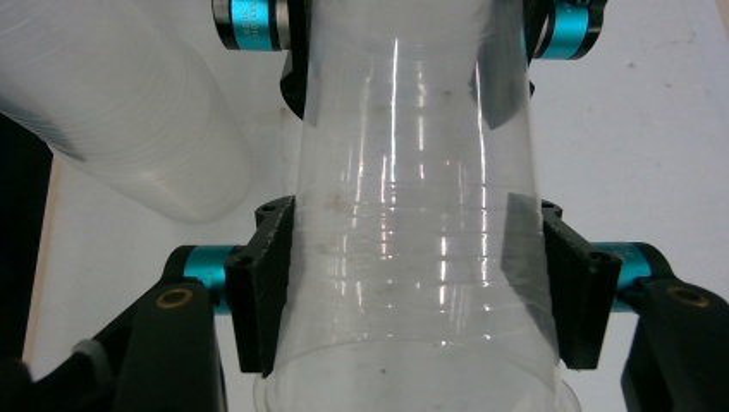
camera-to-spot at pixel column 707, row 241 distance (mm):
262
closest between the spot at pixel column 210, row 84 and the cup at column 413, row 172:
cup at column 413, row 172
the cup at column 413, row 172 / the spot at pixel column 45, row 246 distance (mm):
257
